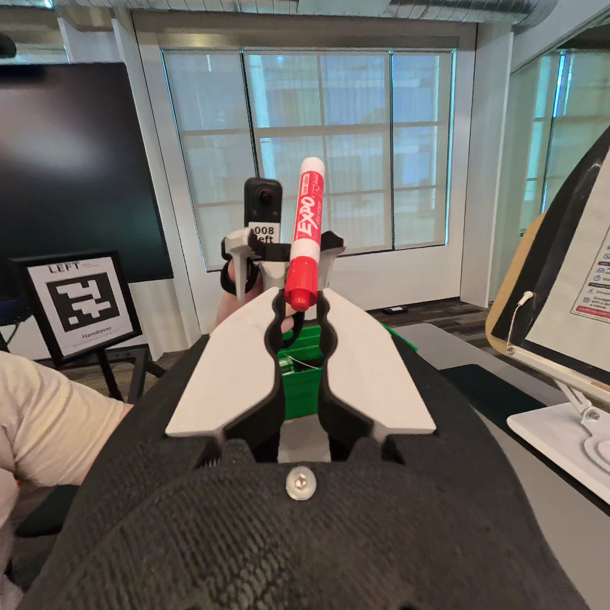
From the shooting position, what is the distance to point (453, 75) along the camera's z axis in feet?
9.129

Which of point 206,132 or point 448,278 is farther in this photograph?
point 448,278

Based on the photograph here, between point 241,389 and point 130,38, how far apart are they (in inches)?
130.31

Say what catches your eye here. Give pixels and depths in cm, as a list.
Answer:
- marker (305, 231): 14.9 cm
- green bin (302, 373): 45.4 cm

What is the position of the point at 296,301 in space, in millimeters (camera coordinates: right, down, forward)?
(-4, -2, 128)

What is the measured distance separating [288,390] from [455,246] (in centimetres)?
352.1

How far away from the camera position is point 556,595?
0.040m

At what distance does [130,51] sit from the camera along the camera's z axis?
206.0 centimetres

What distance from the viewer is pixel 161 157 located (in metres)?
2.487

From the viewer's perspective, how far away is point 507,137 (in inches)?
109.03

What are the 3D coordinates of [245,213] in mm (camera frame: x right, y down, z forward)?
(-72, -110, 310)

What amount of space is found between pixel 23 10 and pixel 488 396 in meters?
3.658

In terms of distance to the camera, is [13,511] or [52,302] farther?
[13,511]

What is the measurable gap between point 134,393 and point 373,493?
66.82 inches

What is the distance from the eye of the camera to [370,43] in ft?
8.417

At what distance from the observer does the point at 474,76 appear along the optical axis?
9.155 feet

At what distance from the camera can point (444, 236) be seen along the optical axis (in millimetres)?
3265

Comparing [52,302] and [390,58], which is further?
[390,58]
